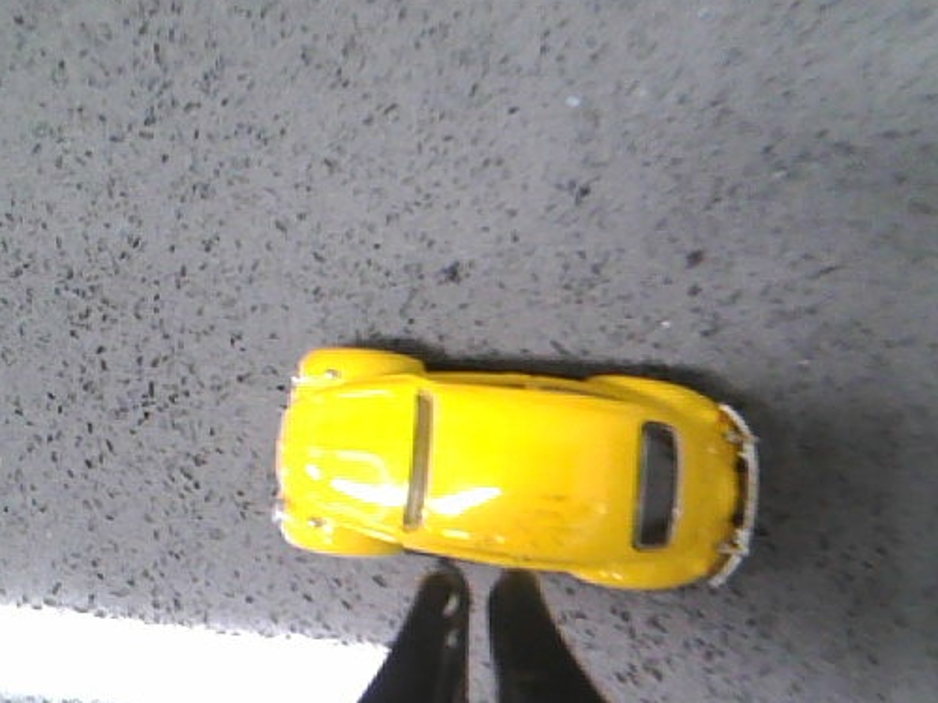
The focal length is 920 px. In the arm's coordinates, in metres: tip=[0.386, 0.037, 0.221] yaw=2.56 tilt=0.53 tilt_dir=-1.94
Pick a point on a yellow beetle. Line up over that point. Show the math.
Yellow beetle: pixel (616, 482)
Going straight down, the gripper lands at: (525, 586)
Error right in the image: about 0.022 m
Error up in the image: about 0.021 m
Image right, in the arm's axes = (cos(yaw), sin(yaw)) = (cos(2.56), sin(2.56)) = (-0.836, 0.549)
Image up, in the arm's axes = (-sin(yaw), cos(yaw)) = (-0.549, -0.836)
Move = error right * image right + error up * image up = 0.022 * (-0.836, 0.549) + 0.021 * (-0.549, -0.836) = (-0.030, -0.005) m
Goal = tip + move = (0.386, 0.037) + (-0.030, -0.005) = (0.356, 0.032) m
Length of the move = sqrt((-0.030)^2 + (-0.005)^2) = 0.030 m
Already lined up (within 0.02 m)? 0.030 >= 0.02, so no
